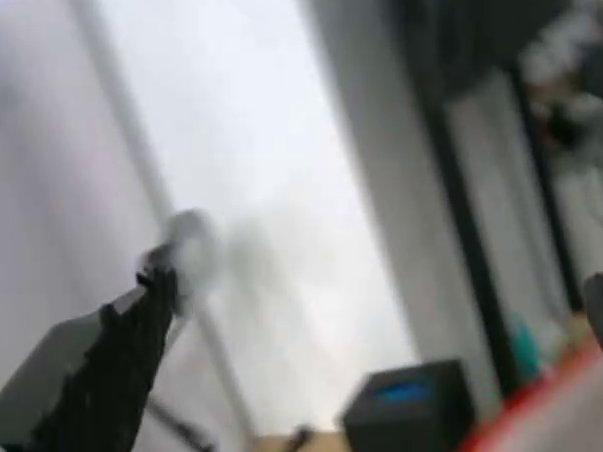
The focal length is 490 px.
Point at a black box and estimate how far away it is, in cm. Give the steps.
Pixel: (408, 419)
Opposite edges: (346, 435), (473, 411)
Apparent size = sqrt((473 - 346)^2 + (435 - 411)^2) = 129 px
Physical size ≈ 22.0 cm
Distance from the camera = focal length * physical size / apparent size = 490 * 22.0 / 129 = 83.6 cm
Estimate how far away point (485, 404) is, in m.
0.959
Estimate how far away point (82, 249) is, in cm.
132.5
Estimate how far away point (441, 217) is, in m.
1.010
